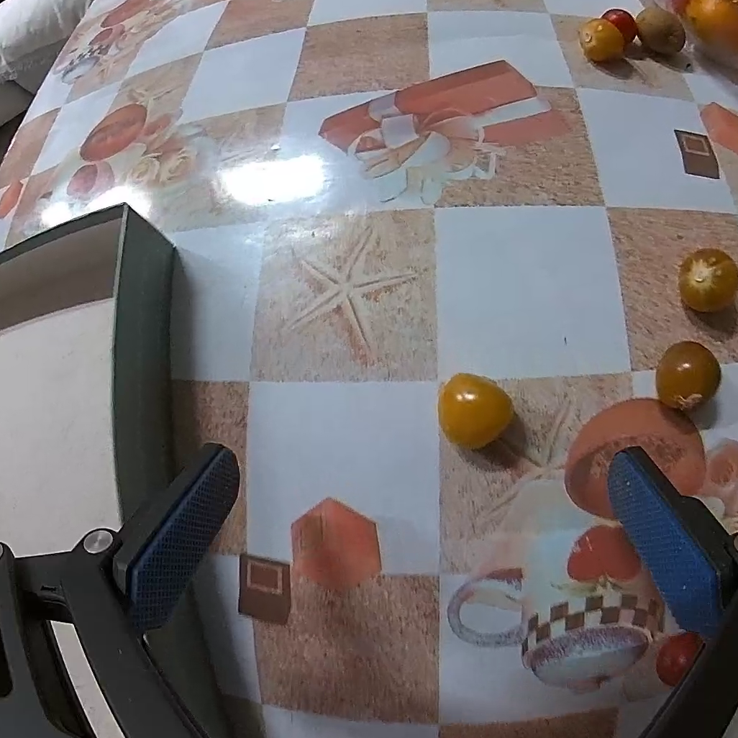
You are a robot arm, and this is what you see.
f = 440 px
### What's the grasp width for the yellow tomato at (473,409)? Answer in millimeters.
23

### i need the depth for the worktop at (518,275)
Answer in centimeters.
15.2

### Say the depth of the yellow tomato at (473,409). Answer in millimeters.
123

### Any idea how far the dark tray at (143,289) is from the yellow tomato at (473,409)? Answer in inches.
4.9

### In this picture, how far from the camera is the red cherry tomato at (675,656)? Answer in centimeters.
10.3

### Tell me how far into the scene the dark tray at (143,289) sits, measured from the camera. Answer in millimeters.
140

